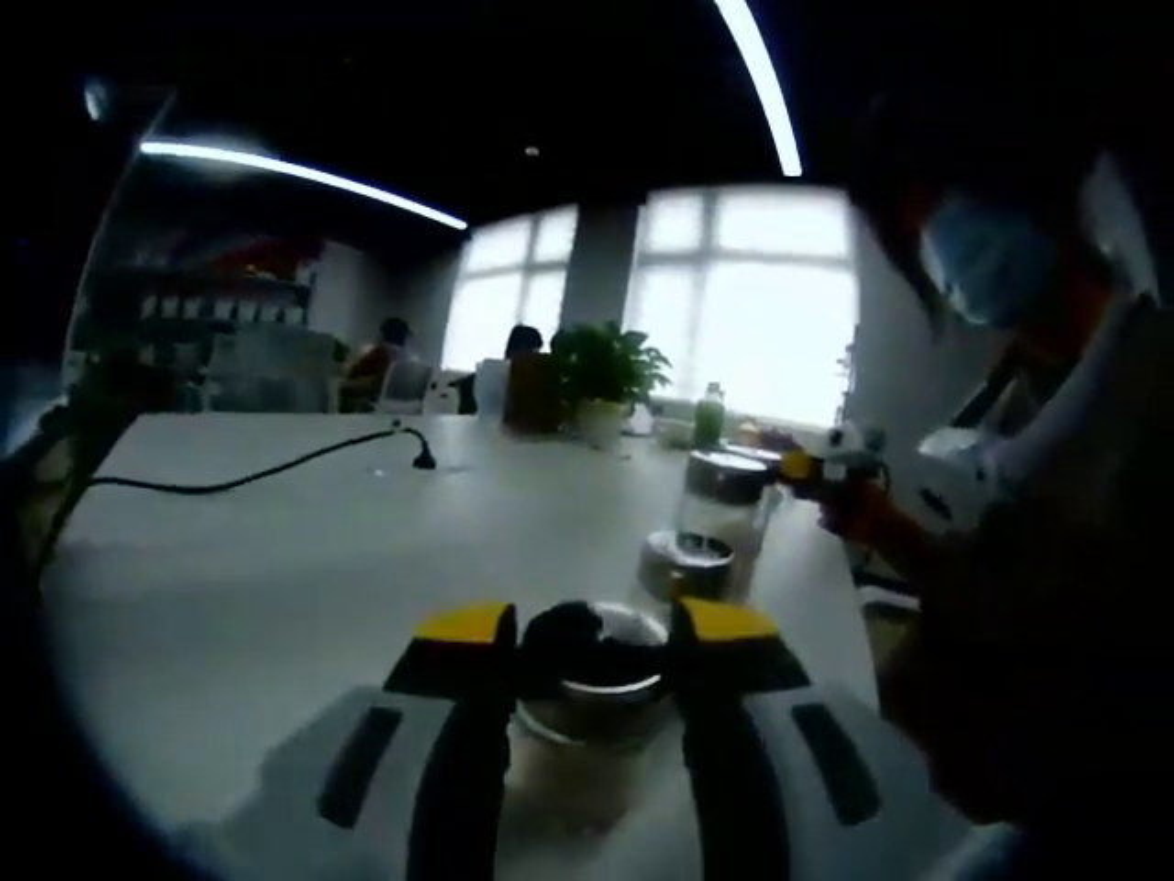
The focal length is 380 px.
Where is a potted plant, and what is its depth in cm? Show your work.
Location: (609, 366)
Edge pixels: (565, 411), (635, 331)
Size in the image = √((635 − 565)² + (411 − 331)²) = 106 px
Physical size ≈ 32.2 cm
Distance from the camera = focal length × physical size ÷ size in the image = 380 × 32.2 ÷ 106 = 115.4 cm
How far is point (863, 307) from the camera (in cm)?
195.9
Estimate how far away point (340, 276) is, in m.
3.946
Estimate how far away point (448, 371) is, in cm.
410.0
